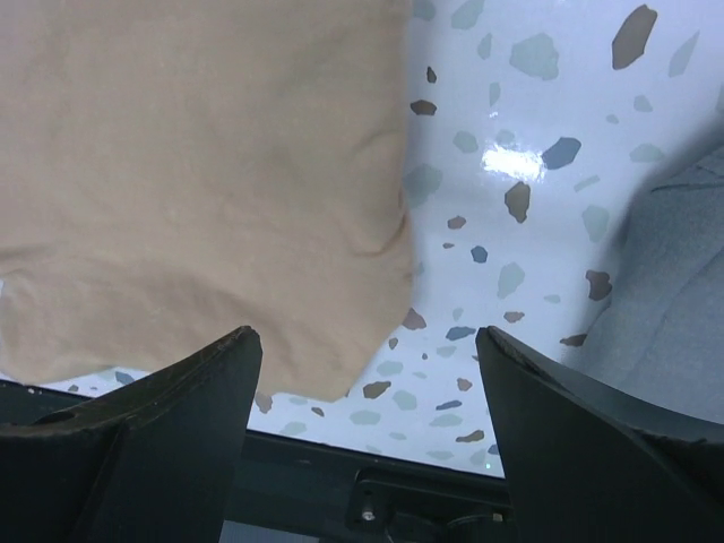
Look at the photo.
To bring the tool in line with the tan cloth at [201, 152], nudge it left.
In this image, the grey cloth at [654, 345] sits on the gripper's right.
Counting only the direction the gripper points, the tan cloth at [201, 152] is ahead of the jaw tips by 8.4 cm.
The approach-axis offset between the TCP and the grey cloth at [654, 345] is 2.4 cm.
